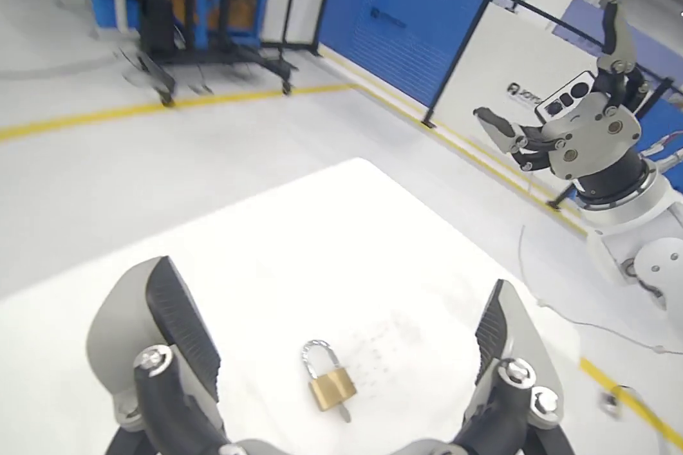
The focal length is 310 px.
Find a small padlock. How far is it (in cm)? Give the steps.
Position in the image: (335, 387)
Opposite edges: (308, 341), (349, 422)
Span in the image = √((349 - 308)² + (422 - 341)²) = 91 px
Actual span ≈ 9.9 cm
Depth = focal length · actual span / span in the image = 310 · 9.9 / 91 = 33.7 cm
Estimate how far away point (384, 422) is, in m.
0.338
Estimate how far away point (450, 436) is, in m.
0.356
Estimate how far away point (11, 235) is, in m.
1.021
